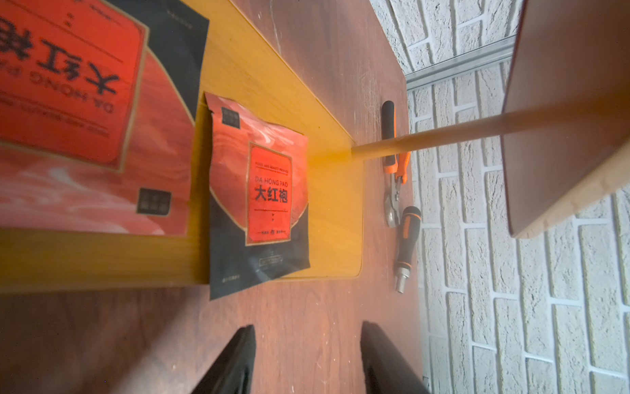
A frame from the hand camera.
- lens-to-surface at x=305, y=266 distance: 16 cm
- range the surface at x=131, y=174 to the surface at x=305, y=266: 12 cm
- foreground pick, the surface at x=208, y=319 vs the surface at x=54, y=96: the surface at x=54, y=96
